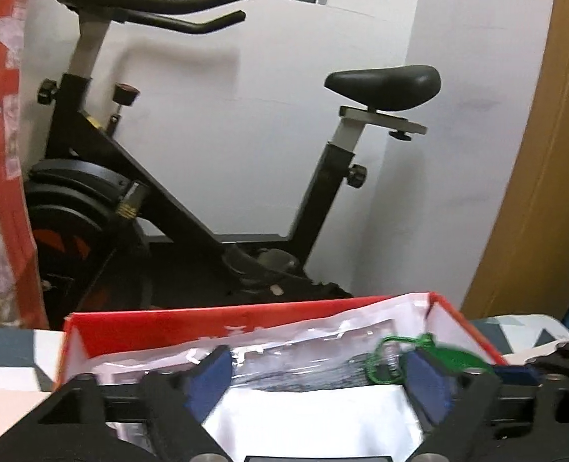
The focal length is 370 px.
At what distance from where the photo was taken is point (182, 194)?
1.050 metres

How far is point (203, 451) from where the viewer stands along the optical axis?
0.205 feet

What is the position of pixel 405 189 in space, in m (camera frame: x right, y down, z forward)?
(0.329, -0.118, 0.995)

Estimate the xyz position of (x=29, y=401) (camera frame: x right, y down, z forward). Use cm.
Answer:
(-25.1, 15.4, 27.3)

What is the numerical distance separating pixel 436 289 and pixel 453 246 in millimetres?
119

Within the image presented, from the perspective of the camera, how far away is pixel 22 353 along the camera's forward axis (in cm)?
32.7

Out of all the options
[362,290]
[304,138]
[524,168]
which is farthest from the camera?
[362,290]

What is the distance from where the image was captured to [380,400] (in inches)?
8.71

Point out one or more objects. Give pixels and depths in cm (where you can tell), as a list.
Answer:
- black exercise bike (152, 190): 76.3 cm
- pouch (452, 357)
- red box (226, 322): 25.6 cm

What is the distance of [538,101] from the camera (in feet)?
1.719

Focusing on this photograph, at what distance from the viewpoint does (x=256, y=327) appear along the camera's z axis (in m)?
0.264

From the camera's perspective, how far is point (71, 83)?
62.3 centimetres

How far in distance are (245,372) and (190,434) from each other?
0.614 feet

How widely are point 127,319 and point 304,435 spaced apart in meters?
0.137

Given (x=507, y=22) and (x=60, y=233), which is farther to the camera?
(x=60, y=233)

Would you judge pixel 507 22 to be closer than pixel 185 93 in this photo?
Yes

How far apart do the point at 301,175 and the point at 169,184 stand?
381mm

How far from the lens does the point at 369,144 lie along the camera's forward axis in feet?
3.659
